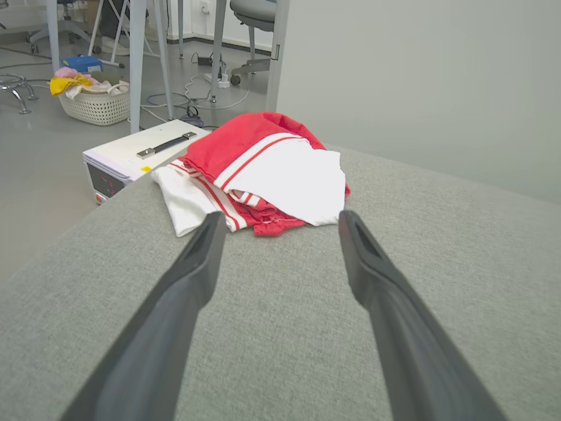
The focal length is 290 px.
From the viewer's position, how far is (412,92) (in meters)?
0.610

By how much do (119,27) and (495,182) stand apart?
2.387 metres

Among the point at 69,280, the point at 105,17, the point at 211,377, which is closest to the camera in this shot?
the point at 211,377

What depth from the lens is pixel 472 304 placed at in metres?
0.245

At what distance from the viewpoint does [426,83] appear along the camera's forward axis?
59.1cm

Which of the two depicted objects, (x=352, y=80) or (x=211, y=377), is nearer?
(x=211, y=377)

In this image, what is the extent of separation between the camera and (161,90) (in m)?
1.637

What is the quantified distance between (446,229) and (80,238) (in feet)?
1.244

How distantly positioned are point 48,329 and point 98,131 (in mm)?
1252

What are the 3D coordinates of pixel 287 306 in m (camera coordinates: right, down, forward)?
(0.006, 0.075, 0.226)

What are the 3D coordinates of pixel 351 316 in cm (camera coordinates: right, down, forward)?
(5.5, 8.2, 22.5)

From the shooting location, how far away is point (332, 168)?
34.0 centimetres

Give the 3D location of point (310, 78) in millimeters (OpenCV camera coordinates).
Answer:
(71, -314, 667)

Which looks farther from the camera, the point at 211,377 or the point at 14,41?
the point at 14,41

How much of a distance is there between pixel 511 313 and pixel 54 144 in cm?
141.5

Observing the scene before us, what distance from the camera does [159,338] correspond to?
0.062 metres

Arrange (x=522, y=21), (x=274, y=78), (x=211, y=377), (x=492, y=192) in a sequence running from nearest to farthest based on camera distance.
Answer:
(x=211, y=377) → (x=492, y=192) → (x=522, y=21) → (x=274, y=78)

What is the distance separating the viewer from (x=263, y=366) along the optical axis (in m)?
0.193

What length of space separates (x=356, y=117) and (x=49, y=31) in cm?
154.5

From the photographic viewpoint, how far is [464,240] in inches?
12.13

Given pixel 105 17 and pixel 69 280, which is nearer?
pixel 69 280

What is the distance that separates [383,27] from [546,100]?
13.55 inches

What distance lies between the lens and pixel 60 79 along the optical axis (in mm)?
1091
